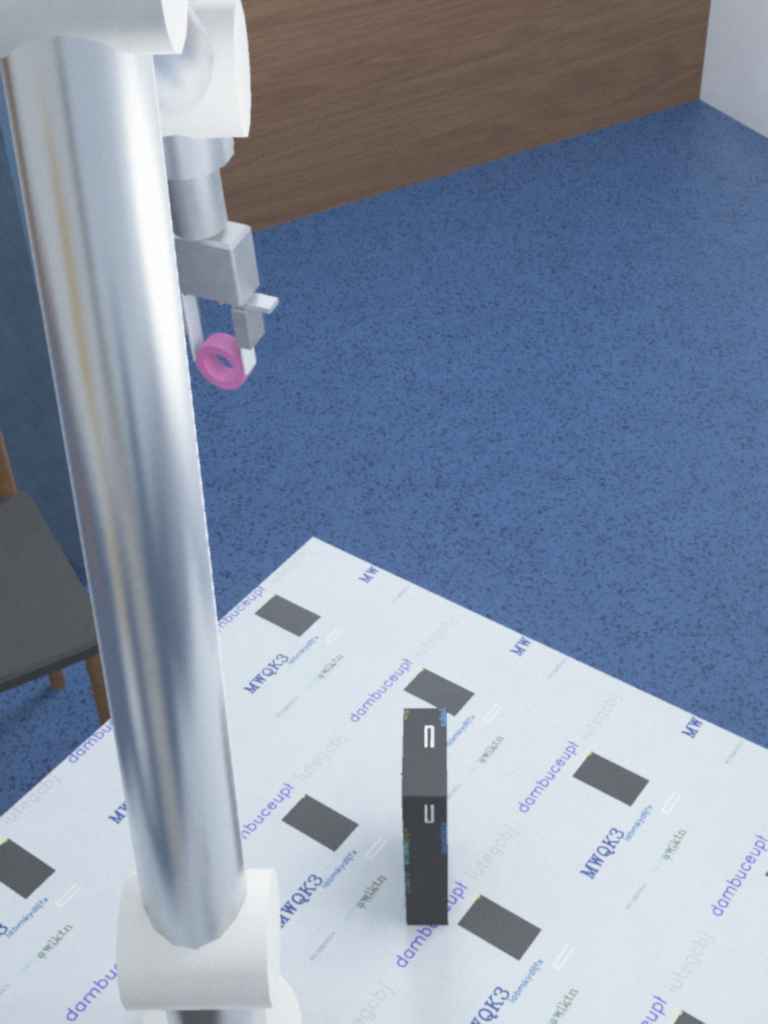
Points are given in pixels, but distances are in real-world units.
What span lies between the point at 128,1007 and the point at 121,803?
1.105ft

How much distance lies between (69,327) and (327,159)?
321.2 cm

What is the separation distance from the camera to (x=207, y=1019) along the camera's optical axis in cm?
107.5

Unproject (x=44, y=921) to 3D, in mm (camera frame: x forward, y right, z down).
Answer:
(1272, -300, 362)

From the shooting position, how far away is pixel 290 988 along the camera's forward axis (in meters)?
1.178

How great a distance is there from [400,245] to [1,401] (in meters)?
1.432

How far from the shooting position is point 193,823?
0.964m

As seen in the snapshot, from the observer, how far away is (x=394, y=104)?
12.729ft

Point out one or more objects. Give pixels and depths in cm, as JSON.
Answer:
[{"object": "box", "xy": [425, 815], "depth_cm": 115.5}]

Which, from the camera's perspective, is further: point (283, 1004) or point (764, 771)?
point (764, 771)

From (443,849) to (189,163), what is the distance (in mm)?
584

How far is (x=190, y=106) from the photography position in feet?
3.397

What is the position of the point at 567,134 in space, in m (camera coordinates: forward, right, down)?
(4.238, 0.541, -1.113)

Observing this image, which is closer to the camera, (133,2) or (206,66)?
(133,2)

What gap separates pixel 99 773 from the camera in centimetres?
139.7

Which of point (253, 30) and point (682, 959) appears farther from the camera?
point (253, 30)

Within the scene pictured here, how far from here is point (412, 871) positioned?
3.951ft

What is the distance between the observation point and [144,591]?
0.861 metres
